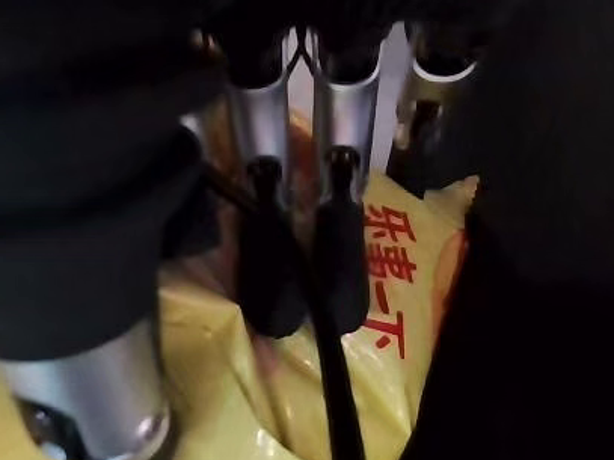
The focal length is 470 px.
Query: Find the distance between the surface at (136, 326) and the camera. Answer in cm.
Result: Looks like 6.5 cm.
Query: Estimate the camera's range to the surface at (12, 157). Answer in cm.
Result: 5.0 cm.
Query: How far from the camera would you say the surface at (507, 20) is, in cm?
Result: Its depth is about 20.4 cm.
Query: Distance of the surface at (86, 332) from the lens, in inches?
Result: 2.3 in, roughly.
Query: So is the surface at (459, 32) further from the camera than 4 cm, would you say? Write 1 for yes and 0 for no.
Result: 1
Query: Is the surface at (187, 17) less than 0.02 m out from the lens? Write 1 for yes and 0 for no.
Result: 0
